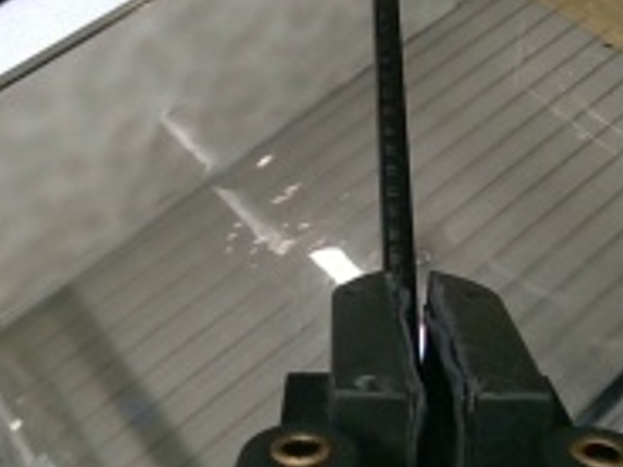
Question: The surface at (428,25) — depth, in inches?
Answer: From the viewpoint of this photo, the surface at (428,25) is 11.2 in away.

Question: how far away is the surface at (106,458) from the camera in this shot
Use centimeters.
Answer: In this image, the depth of the surface at (106,458) is roughly 21.2 cm.

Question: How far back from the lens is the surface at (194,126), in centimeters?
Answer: The surface at (194,126) appears at a camera distance of 24.1 cm.

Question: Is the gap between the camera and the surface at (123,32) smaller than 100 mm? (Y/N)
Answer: N

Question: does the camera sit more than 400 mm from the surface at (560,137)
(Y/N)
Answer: N

